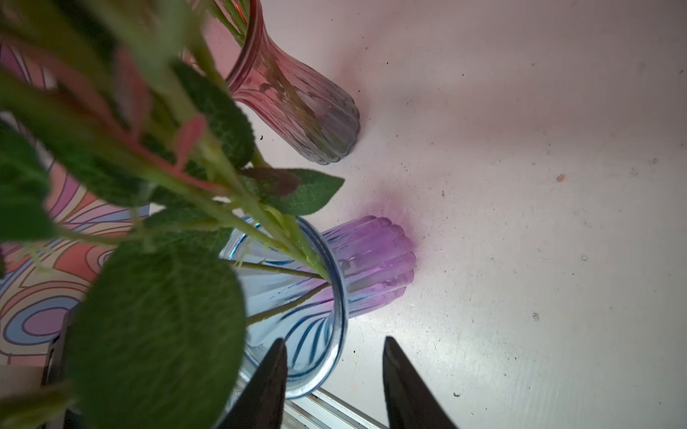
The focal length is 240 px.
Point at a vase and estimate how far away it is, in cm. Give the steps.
Pixel: (304, 106)
Opposite edges: (258, 115), (309, 67)
Span in the image = sqrt((309 - 258)^2 + (115 - 67)^2) = 70 px
Physical span ≈ 7.6 cm
Depth = focal length * physical span / span in the image = 240 * 7.6 / 70 = 26.1 cm
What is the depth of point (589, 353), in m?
0.230
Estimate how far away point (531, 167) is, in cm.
25.7
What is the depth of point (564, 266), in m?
0.241
